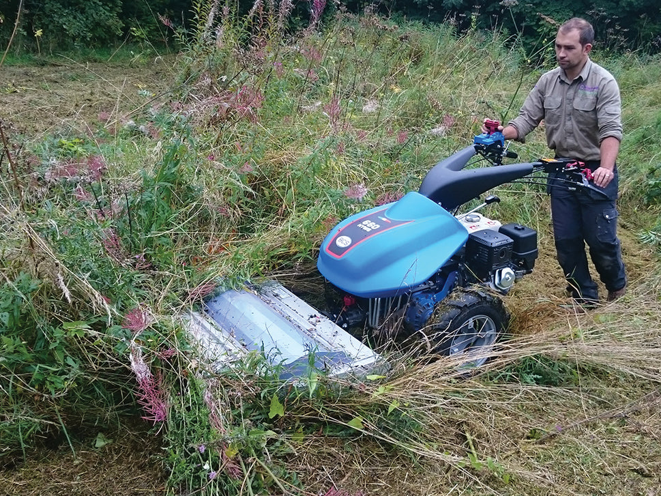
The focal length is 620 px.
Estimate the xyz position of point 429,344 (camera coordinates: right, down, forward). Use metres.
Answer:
(0.46, 0.45, 2.88)

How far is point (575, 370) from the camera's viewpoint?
3144mm

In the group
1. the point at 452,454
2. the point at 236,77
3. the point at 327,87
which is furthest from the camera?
the point at 327,87

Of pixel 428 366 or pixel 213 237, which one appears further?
pixel 213 237

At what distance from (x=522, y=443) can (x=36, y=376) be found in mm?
2038

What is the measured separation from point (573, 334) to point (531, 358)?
0.32 meters

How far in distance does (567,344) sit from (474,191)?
2.95 feet

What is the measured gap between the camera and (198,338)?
2787 mm

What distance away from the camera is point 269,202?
4.24 metres

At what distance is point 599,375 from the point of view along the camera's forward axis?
3.19 metres

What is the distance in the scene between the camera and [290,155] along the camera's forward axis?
444cm

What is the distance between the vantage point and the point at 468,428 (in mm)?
2708

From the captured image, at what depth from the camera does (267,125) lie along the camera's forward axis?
191 inches

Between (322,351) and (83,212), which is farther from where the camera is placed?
(83,212)

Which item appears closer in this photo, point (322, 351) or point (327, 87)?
point (322, 351)

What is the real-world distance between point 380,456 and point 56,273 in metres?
1.57

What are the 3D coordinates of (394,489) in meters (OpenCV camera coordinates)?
(0.25, 0.94, 2.43)

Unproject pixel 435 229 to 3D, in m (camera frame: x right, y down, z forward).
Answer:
(0.51, -0.09, 3.03)

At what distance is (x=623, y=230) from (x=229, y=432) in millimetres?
4147

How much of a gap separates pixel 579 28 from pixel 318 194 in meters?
1.86

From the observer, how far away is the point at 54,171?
3.56 m

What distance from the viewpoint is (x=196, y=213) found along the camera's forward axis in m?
3.72

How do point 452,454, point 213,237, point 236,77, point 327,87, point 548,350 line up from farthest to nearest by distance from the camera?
point 327,87 > point 236,77 > point 213,237 > point 548,350 > point 452,454
